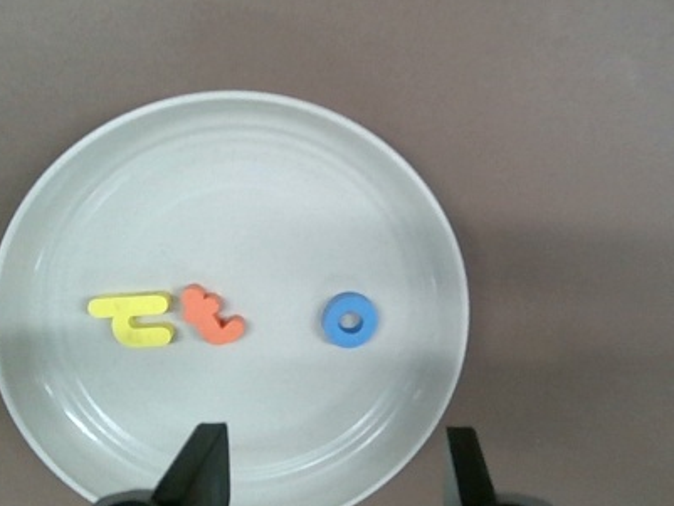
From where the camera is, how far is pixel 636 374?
0.328 metres

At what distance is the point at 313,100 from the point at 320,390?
134 mm

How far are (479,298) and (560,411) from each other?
7.6 centimetres

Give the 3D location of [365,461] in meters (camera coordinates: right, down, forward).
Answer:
(0.014, 0.098, 0.310)

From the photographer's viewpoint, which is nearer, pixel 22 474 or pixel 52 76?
pixel 52 76

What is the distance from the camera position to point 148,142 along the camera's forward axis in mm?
269

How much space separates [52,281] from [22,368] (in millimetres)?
39

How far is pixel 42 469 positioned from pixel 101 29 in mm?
200

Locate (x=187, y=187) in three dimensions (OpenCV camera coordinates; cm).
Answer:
(-6.3, -2.8, 28.1)

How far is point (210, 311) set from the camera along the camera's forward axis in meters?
0.292

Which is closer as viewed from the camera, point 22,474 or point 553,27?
point 553,27

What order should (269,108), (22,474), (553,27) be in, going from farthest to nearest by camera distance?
(22,474)
(553,27)
(269,108)

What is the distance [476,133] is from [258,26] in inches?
4.24

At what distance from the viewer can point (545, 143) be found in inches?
11.69

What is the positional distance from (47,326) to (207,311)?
66 millimetres

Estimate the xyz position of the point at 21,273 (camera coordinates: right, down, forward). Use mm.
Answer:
(-128, 8, 272)

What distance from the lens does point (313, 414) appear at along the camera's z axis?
0.312 m

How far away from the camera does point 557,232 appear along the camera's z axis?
1.008 ft

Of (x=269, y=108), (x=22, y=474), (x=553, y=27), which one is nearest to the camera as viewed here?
(x=269, y=108)

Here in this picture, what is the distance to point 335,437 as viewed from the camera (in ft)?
1.030

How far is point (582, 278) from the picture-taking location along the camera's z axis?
31.4 cm

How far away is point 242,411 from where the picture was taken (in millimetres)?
308

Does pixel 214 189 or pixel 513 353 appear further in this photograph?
pixel 513 353
